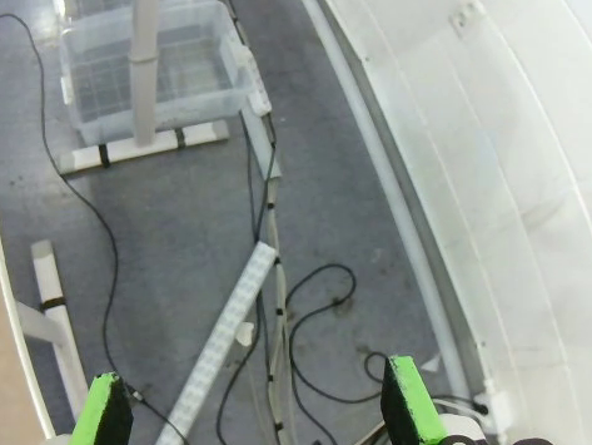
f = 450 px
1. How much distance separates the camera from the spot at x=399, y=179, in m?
1.43m
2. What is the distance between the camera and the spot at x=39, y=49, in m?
1.28m
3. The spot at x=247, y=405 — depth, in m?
1.12m
